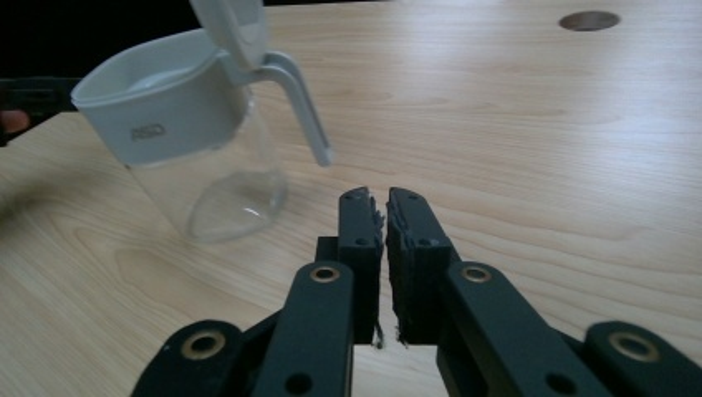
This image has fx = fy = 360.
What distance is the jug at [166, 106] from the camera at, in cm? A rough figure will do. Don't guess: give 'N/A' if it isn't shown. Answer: 16 cm.
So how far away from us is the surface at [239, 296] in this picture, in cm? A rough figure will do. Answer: 19 cm, roughly.
